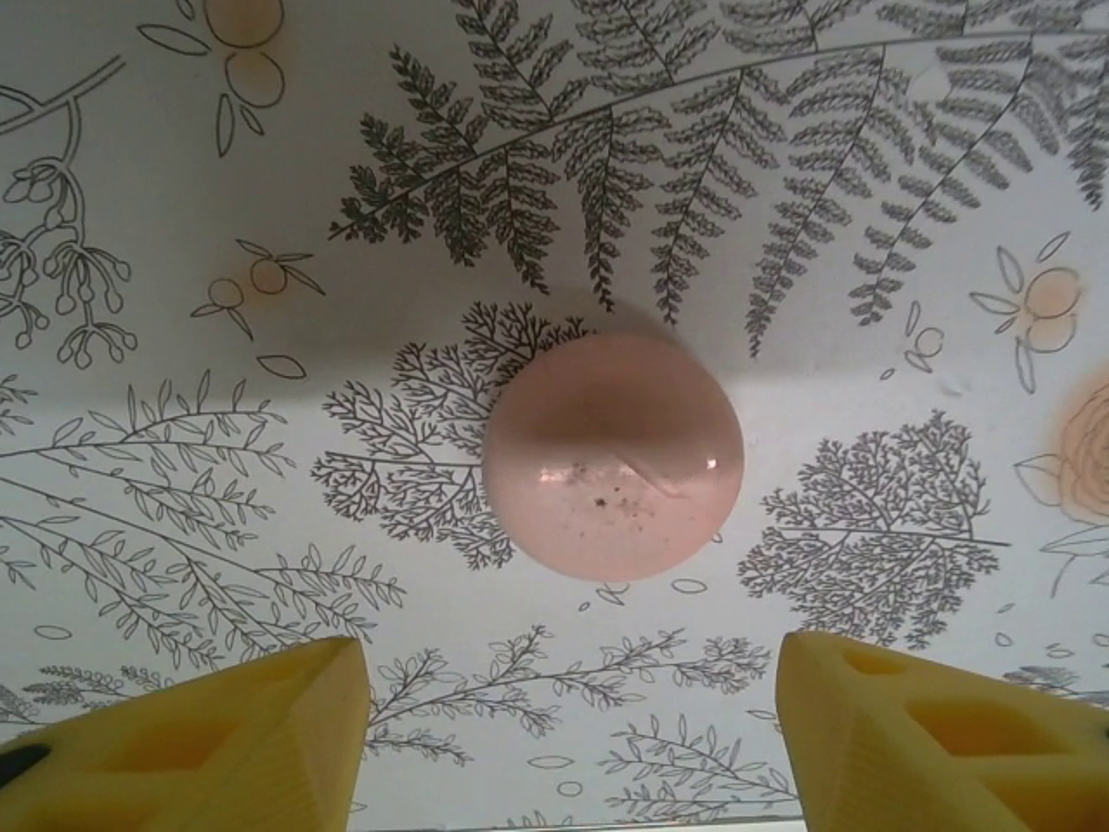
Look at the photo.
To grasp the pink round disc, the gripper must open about 4.8 centimetres.
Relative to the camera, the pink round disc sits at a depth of 11.9 centimetres.
